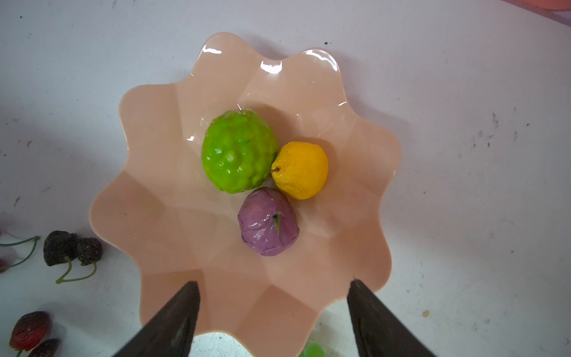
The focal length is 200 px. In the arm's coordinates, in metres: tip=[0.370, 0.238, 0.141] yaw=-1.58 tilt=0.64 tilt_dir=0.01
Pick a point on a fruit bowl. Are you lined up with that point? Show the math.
Fruit bowl: at (161, 212)
Going straight down, the gripper lands at: (274, 256)
Gap right in the image ≈ -0.111 m
Gap up in the image ≈ 0.036 m
Image right, in the arm's axes = (cos(yaw), sin(yaw)) = (cos(-1.58), sin(-1.58)) = (-0.009, -1.000)
Image up, in the arm's axes = (-sin(yaw), cos(yaw)) = (1.000, -0.009)
Move = gap right · image right + gap up · image up = -0.111 · (-0.009, -1.000) + 0.036 · (1.000, -0.009) = (0.037, 0.111) m
Target = tip + move = (0.370, 0.238) + (0.037, 0.111) = (0.407, 0.349) m
Length of the move = √(0.037² + 0.111²) = 0.117 m
Lined up (within 0.02 m)? 0.117 ≥ 0.02, so no
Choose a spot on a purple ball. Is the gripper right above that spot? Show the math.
Purple ball: at (266, 214)
Going straight down, the gripper lands at: (274, 256)
Gap right in the image ≈ -0.006 m
Gap up in the image ≈ 0.034 m
Image right, in the arm's axes = (cos(yaw), sin(yaw)) = (cos(-1.58), sin(-1.58)) = (-0.009, -1.000)
Image up, in the arm's axes = (-sin(yaw), cos(yaw)) = (1.000, -0.009)
Move = gap right · image right + gap up · image up = -0.006 · (-0.009, -1.000) + 0.034 · (1.000, -0.009) = (0.034, 0.006) m
Target = tip + move = (0.370, 0.238) + (0.034, 0.006) = (0.404, 0.244) m
Length of the move = √(0.034² + 0.006²) = 0.035 m
Lined up (within 0.02 m)? 0.035 ≥ 0.02, so no
